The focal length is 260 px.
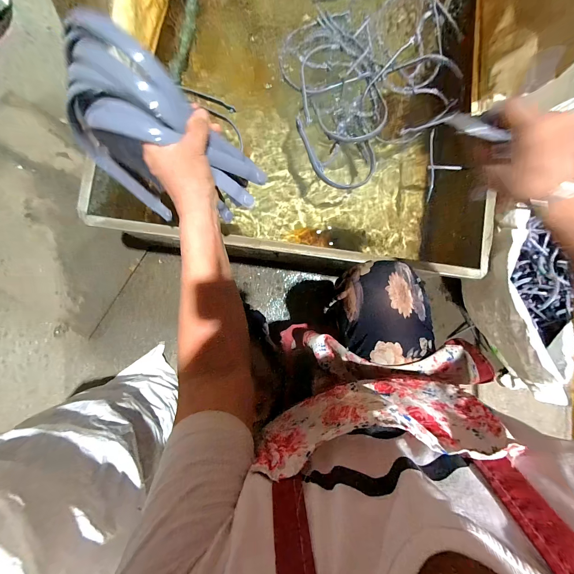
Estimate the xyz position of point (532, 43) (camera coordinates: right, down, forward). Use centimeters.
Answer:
(48.5, -48.1, 52.3)

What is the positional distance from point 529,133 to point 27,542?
2.178 ft

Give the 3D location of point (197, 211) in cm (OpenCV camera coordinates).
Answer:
(-9.9, -8.4, 29.6)

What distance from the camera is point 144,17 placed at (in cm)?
59.0

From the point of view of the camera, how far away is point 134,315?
80.1cm

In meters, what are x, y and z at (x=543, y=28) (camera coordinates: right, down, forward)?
(0.490, -0.493, 0.504)

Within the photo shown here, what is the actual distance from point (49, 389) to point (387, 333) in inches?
39.07

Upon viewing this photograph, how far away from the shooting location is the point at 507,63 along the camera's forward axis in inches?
21.95

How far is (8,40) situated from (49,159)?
0.40 m

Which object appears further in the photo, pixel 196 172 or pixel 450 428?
pixel 196 172

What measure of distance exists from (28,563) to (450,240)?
0.86 meters

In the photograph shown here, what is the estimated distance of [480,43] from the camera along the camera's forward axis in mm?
614

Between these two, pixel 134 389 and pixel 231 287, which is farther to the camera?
pixel 134 389

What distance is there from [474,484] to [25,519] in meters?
0.47

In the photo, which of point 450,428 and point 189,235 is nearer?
point 450,428

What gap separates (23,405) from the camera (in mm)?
807

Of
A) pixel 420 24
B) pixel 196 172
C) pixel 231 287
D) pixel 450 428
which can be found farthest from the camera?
pixel 420 24

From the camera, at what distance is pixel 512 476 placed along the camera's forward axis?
0.17 metres

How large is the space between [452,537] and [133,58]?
1.457 feet

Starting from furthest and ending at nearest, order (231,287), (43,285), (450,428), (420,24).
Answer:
(43,285) → (420,24) → (231,287) → (450,428)

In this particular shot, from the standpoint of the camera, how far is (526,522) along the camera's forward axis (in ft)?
0.47

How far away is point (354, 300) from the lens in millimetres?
361

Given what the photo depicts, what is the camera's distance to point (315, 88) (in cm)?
64.9
